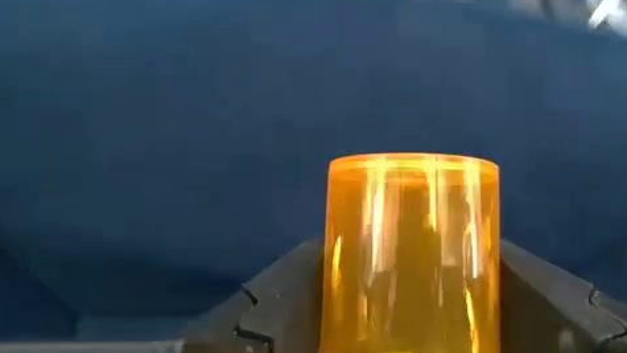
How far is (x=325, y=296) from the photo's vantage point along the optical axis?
89 millimetres

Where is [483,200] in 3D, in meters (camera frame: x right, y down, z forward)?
(0.034, 0.005, 0.082)

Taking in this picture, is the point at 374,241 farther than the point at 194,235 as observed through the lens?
No

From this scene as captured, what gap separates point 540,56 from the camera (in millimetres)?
162

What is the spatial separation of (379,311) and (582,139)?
0.556ft

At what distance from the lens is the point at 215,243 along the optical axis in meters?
0.26

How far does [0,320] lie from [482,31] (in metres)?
0.28

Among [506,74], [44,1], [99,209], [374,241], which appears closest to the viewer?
[374,241]

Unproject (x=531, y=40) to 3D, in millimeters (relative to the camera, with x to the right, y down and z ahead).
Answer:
(84, -53, 157)

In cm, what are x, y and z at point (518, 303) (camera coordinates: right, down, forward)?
(3.8, 2.4, 7.6)

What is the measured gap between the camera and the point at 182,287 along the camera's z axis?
296 millimetres

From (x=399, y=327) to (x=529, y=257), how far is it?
0.03 metres

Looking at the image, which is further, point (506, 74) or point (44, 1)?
point (506, 74)

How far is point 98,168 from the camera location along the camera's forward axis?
0.660 ft

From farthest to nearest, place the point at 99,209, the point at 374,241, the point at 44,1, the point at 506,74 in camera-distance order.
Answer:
the point at 99,209 → the point at 506,74 → the point at 44,1 → the point at 374,241

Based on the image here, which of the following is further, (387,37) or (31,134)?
(31,134)

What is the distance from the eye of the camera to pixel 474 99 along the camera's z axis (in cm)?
17.9

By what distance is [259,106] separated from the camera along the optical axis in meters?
0.18

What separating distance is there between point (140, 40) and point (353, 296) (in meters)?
0.12

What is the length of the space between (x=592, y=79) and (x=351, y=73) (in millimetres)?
101

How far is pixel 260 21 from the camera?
6.00 inches

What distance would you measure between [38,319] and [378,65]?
253mm

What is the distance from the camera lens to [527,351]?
2.89 inches
